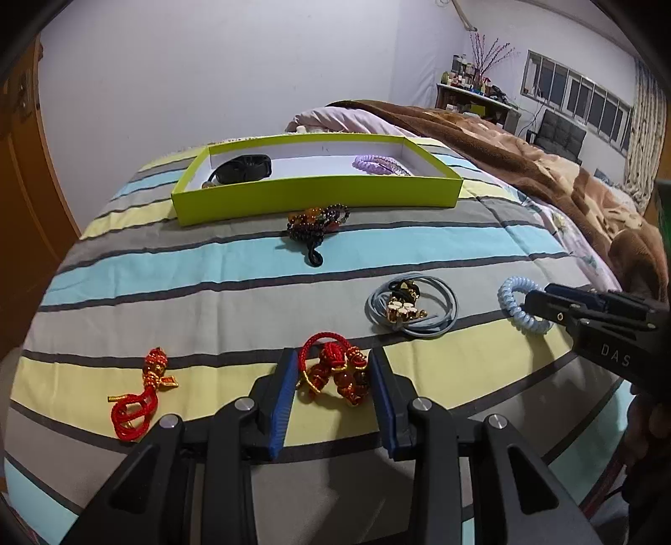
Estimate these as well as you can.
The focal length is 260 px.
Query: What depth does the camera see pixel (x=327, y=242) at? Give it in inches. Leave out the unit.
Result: 7.5
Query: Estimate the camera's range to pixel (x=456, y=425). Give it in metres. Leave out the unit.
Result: 0.064
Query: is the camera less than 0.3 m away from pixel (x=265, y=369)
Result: yes
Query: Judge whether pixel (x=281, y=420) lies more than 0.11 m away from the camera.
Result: no
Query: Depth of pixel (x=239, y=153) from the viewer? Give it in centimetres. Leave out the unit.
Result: 29.2
